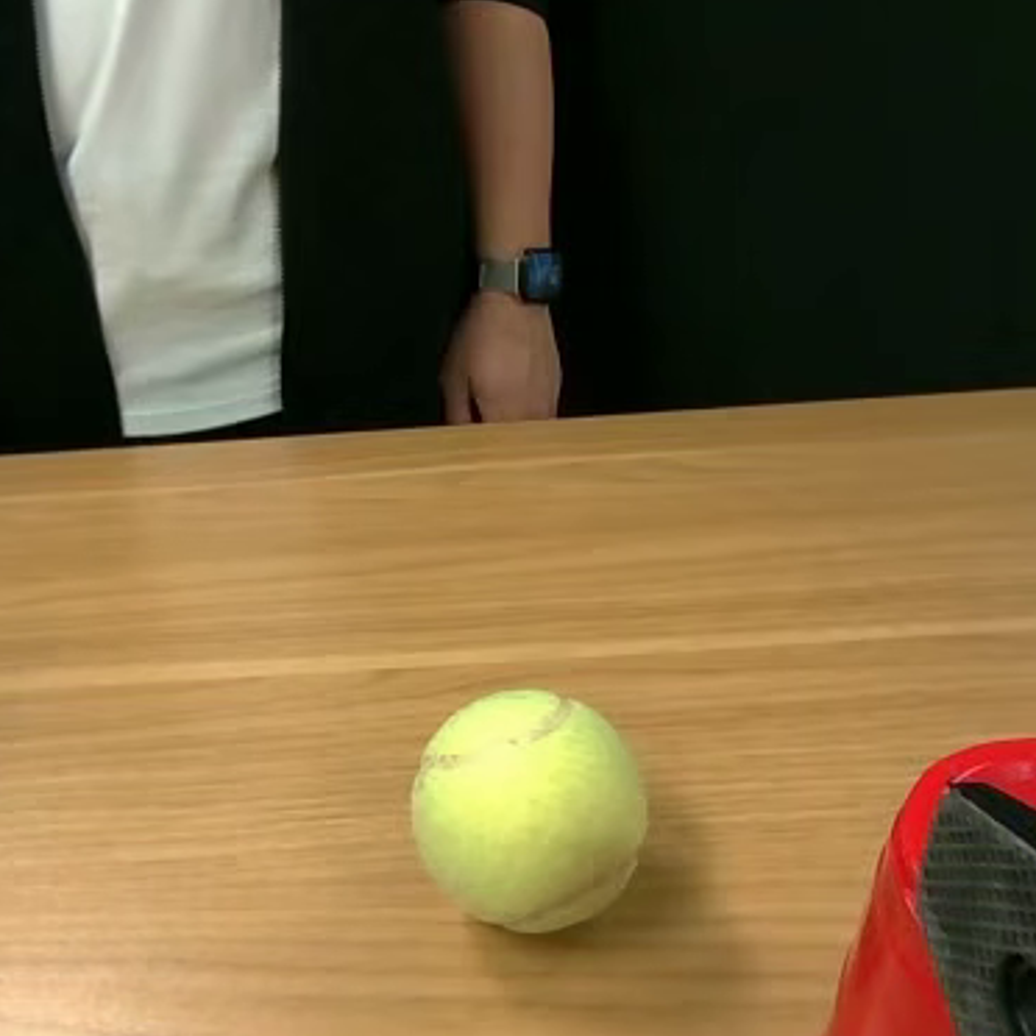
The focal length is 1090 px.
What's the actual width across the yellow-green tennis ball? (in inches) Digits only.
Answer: 2.5
